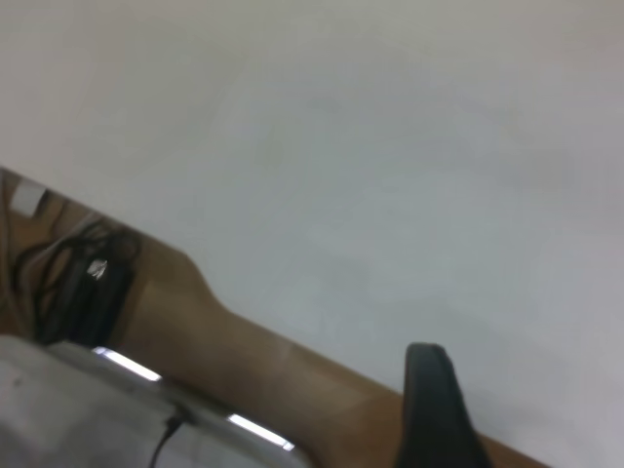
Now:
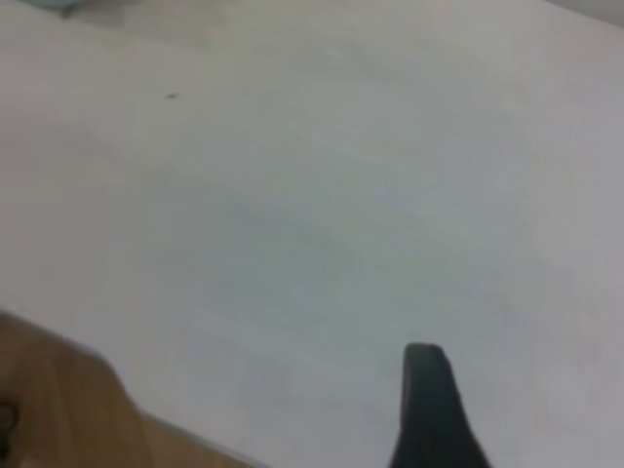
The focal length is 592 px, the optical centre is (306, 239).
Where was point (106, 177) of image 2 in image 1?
[173, 64]
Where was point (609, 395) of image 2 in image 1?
out of view
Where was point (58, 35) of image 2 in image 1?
out of view
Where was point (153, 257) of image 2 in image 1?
[226, 154]
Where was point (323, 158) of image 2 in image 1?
[407, 24]
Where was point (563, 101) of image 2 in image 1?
out of view
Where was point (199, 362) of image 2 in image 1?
[275, 263]
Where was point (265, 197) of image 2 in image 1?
[341, 79]
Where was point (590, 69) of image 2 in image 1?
out of view
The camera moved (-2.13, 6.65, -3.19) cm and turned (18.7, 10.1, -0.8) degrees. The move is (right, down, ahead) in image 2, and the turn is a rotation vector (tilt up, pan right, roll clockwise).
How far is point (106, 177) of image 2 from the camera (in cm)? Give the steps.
Match in image 1: (173, 64)
Lens distortion: small
With the camera's turn undone = (173, 64) rotated by (-18.7, -10.1, 0.8) degrees = (66, 256)
Shift in y = 256 − 177 = 79 px
Pixels from centre = 256 − 239 = 17 px
Depth = (focal length × move down − pixels from centre × move ahead) ÷ shift = (592 × 6.65 − 17 × (-3.19)) ÷ 79 = (3936.8 − (-54.23)) ÷ 79 = 3991.03 ÷ 79 = 50.5 cm
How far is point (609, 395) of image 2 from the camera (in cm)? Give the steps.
Match in image 1: out of view, so can't triangulate
Depth by eye ≈ 45.2 cm
